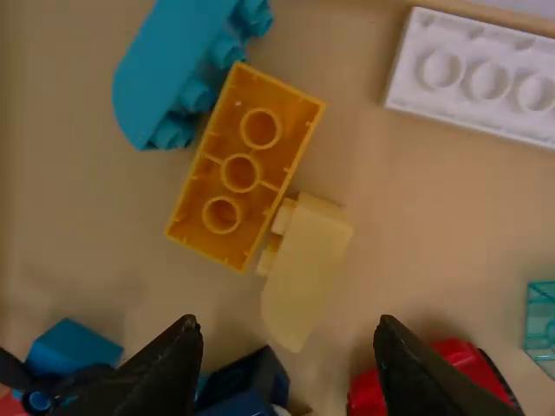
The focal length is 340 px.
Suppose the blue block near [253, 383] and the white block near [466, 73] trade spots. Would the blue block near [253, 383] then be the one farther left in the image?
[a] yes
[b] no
b
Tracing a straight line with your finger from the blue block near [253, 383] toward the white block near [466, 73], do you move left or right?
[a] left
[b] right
b
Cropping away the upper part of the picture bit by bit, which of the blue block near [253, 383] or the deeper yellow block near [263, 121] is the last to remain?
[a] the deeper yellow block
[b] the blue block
b
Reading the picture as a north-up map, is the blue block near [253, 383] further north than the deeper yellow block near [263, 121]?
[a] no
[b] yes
a
